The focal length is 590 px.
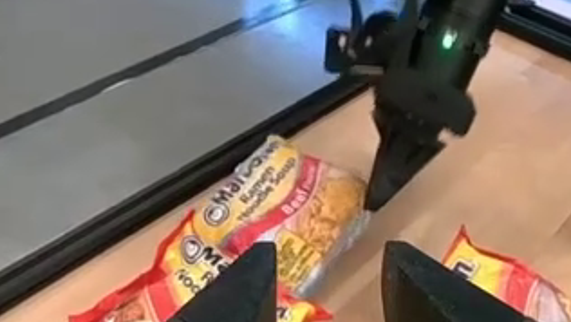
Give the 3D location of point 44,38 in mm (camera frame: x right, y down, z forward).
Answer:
(-939, -474, 2246)

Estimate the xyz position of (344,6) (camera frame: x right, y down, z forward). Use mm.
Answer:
(265, -703, 2666)

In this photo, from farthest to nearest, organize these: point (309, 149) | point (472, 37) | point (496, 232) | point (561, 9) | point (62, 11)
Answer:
point (62, 11)
point (561, 9)
point (309, 149)
point (496, 232)
point (472, 37)

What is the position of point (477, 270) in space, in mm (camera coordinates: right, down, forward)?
(126, 72, 385)

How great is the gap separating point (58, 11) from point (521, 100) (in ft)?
7.211

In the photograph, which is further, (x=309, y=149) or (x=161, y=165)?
(x=161, y=165)

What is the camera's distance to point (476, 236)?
498 mm

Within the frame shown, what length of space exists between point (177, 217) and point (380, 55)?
0.206m

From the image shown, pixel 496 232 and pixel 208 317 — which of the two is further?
pixel 496 232

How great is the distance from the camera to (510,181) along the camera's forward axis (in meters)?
0.555

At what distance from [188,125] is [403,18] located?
5.112ft

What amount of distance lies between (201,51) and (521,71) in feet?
5.642

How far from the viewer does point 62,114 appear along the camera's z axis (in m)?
1.914

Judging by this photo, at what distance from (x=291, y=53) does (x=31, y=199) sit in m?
1.154

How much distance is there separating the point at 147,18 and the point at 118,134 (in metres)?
0.763

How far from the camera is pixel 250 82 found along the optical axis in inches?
84.67

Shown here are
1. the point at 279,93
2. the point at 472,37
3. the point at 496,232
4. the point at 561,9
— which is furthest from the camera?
the point at 279,93

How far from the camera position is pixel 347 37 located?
1.398 feet

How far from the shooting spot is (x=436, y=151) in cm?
42.6

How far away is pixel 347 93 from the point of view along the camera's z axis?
0.622 meters

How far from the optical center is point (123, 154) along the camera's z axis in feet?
5.889

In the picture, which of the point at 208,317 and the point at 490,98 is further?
the point at 490,98

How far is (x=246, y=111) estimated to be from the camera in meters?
2.014
